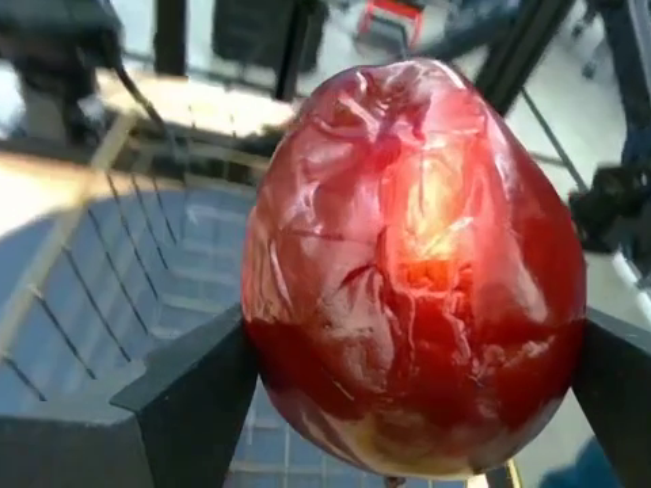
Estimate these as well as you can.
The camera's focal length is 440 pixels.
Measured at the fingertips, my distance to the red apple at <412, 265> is 3.9 centimeters.
